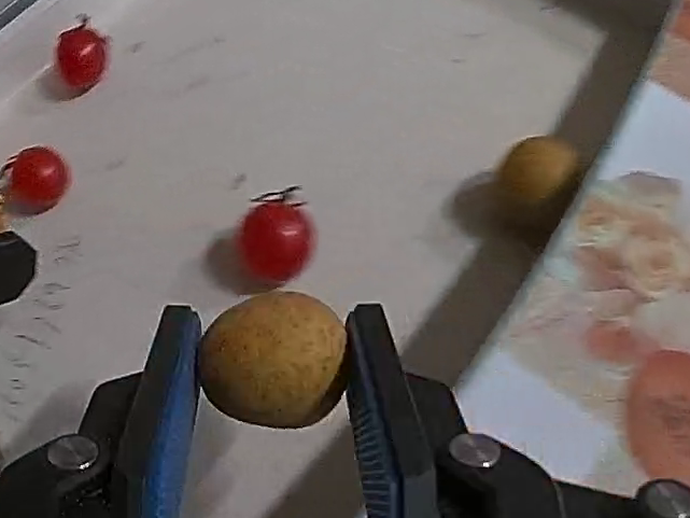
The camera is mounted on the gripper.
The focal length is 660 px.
A shout from the camera bounces off each object. Which of the red tomato at (x=276, y=235) or the tan fruit at (x=270, y=351) sends its echo back slower? the red tomato
Suppose the lens is sharp at the distance of the tan fruit at (x=270, y=351). Is the red tomato at (x=276, y=235) blurry from being in front of the focus or behind the focus? behind the focus
